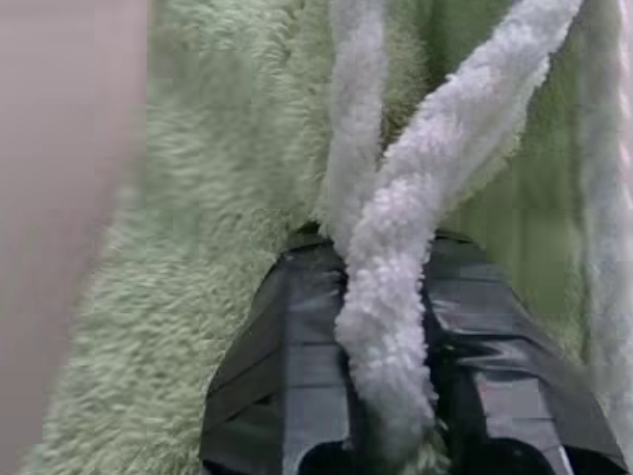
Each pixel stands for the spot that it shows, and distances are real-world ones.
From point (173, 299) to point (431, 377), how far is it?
0.186ft

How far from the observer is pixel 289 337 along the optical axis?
62 mm

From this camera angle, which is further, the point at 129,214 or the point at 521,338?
the point at 129,214

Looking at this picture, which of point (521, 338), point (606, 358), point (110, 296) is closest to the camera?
point (521, 338)

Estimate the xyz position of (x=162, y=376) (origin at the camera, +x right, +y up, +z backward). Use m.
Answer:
(-0.024, -0.021, -0.099)

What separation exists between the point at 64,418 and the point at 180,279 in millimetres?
29

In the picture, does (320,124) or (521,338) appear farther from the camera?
(320,124)

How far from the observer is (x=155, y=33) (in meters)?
0.134

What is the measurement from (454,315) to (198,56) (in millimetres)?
81

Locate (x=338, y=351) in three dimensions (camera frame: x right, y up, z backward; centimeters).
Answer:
(0.2, -1.1, -6.1)

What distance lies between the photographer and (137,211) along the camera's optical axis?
12.2 cm

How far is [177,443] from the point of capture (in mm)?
91

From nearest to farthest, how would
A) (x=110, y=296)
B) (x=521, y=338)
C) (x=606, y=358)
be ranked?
(x=521, y=338) → (x=606, y=358) → (x=110, y=296)

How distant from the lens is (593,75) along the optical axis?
0.310 feet

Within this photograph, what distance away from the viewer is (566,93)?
0.096 metres

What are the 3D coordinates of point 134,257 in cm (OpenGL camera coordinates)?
(-3.3, -0.4, -11.6)

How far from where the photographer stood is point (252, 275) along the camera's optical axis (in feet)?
0.345

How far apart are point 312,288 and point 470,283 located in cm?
1.6

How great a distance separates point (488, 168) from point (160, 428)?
58mm

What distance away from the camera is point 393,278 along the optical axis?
0.064m

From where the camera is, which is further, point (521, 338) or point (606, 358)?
point (606, 358)

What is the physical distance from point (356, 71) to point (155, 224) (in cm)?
5.6

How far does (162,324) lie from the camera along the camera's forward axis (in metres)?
0.105
